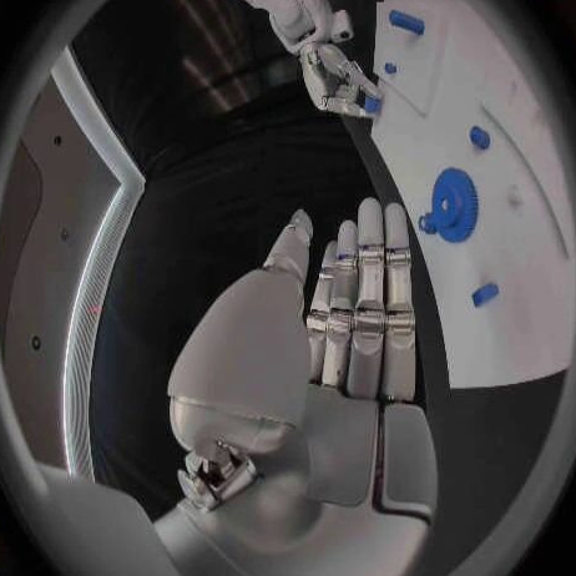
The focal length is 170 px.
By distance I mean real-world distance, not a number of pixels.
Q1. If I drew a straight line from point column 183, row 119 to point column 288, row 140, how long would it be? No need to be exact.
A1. 94 cm

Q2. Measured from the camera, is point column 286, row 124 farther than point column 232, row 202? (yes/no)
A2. Yes

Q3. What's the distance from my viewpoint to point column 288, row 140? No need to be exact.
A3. 102 cm

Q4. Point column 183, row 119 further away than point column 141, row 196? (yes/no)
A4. No

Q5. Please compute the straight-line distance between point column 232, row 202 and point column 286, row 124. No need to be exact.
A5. 72 cm

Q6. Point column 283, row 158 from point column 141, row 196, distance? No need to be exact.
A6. 142 cm

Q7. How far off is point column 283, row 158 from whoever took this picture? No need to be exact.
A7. 96 cm

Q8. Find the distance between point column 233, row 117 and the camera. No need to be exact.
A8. 109 cm

